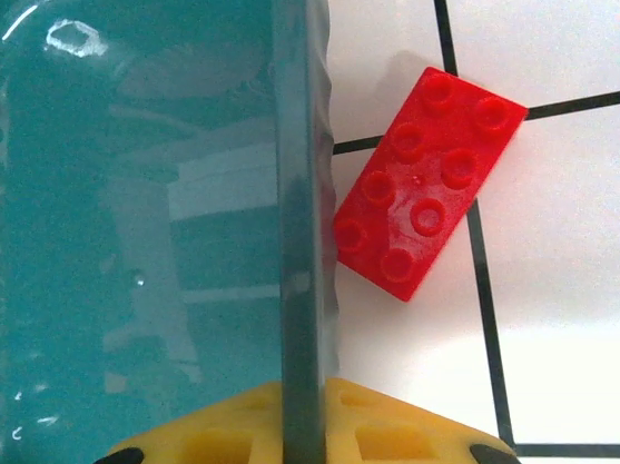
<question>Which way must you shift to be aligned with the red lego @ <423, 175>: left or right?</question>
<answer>I'd say right.</answer>
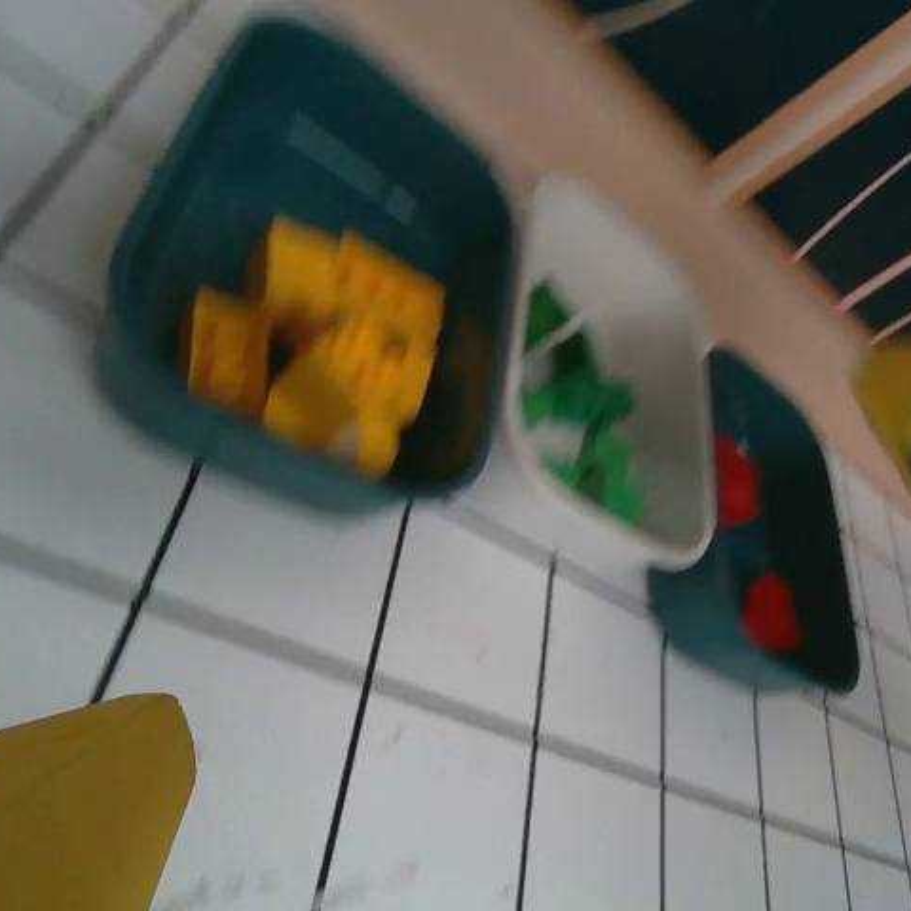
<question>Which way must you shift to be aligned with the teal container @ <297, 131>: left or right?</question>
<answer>I'd say left.</answer>
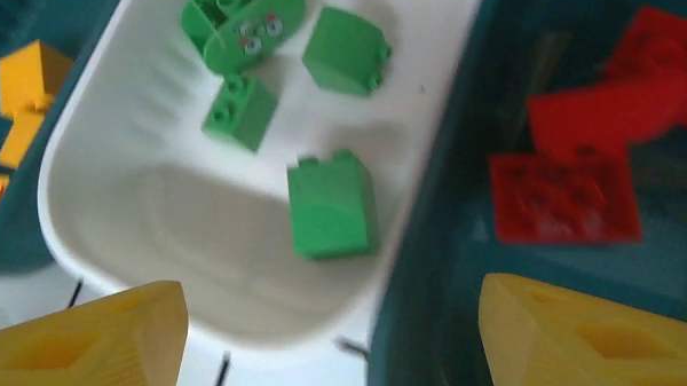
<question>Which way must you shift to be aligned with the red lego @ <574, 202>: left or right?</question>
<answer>I'd say right.</answer>
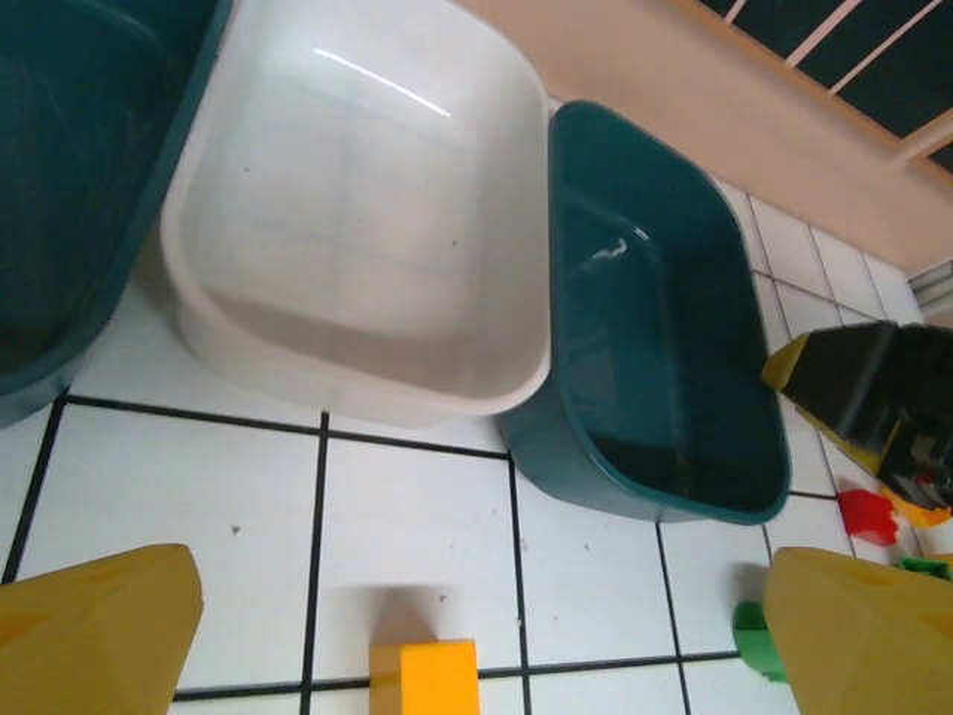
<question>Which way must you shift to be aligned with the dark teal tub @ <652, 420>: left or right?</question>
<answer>I'd say right.</answer>
